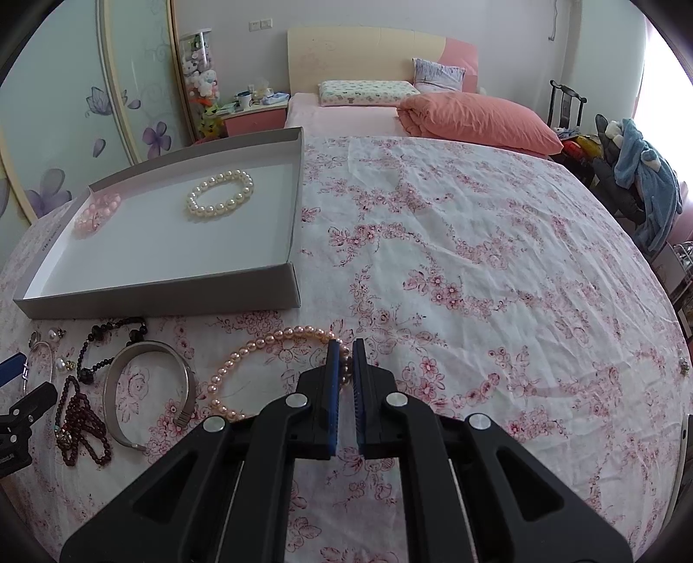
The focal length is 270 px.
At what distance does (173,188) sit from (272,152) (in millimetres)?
119

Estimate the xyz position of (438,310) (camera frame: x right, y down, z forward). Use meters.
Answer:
(0.052, 0.016, 0.145)

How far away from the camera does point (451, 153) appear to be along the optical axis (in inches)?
11.35

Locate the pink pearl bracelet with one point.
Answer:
(269, 338)

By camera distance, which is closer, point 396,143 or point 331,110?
point 396,143

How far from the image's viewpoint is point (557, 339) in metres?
0.128

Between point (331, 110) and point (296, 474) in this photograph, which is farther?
point (331, 110)

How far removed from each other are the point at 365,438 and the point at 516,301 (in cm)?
13.7

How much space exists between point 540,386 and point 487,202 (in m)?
0.170

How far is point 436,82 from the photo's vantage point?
148.6cm

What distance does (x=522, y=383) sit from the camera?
0.372ft

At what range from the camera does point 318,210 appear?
0.204 metres

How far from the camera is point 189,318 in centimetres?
14.0

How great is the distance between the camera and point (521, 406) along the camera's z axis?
0.345ft

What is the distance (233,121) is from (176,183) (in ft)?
5.572

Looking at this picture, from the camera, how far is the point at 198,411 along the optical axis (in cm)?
10.6

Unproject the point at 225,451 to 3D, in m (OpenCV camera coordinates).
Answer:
(-0.032, 0.045, 0.054)

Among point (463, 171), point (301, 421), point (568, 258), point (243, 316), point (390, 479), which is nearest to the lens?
point (301, 421)
